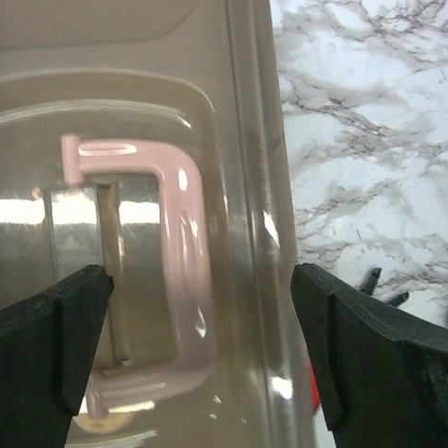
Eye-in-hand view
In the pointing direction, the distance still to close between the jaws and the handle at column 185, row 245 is 1.7 cm.
